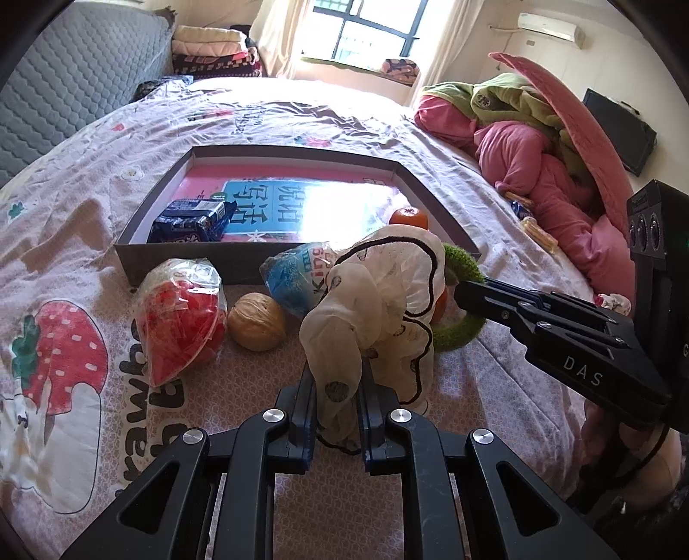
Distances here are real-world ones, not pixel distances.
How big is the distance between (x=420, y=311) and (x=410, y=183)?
279 millimetres

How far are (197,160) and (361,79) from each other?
9.251 feet

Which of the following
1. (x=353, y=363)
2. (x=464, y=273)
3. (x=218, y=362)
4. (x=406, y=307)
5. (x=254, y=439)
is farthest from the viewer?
(x=464, y=273)

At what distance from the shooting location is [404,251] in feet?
0.366

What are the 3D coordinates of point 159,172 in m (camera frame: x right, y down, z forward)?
(-0.239, -0.164, 0.265)

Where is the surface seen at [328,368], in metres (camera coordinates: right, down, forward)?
(-0.004, 0.026, 0.092)

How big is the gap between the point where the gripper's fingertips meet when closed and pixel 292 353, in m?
0.038

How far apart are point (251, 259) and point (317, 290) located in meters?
0.059

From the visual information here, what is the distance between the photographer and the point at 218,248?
0.158 metres

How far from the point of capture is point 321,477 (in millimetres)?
111

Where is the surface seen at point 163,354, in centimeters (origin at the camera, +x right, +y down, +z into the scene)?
(-8.2, 2.7, 10.1)

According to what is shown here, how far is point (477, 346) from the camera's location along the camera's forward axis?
0.630ft

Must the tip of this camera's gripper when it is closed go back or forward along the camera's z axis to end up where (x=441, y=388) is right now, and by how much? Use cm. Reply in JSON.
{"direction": "forward", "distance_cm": 3.3}

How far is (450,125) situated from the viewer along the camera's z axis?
766 mm

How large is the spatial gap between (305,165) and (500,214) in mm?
340

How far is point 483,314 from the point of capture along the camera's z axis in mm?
145

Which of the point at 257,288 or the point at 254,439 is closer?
the point at 254,439

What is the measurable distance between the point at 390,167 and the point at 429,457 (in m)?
0.389

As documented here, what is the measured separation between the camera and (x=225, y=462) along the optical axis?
0.060 meters

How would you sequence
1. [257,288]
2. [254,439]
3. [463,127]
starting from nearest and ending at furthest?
[254,439]
[257,288]
[463,127]

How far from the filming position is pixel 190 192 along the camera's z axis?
24.9 centimetres

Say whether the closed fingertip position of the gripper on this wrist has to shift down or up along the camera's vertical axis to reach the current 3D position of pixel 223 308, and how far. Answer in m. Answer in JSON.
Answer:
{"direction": "up", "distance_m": 0.028}

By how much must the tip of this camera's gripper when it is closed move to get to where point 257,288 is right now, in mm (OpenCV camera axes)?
(-59, -40, 52)

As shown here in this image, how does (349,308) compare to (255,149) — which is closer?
(349,308)

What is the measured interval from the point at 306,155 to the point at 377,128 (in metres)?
0.404

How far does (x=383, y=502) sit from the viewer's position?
0.105 metres
